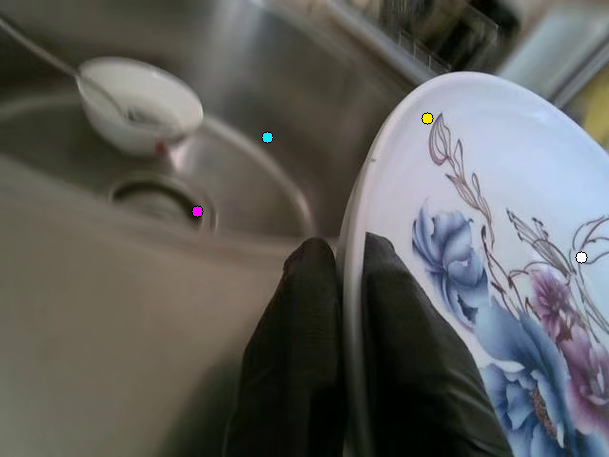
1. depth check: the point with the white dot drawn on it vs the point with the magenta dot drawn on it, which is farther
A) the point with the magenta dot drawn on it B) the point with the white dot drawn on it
A)
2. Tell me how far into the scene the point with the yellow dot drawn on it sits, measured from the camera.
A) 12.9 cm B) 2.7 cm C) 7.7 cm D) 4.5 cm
A)
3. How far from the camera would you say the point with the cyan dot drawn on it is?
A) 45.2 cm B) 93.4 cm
A)
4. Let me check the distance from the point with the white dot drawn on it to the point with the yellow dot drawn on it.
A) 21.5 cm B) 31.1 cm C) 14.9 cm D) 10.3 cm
D)
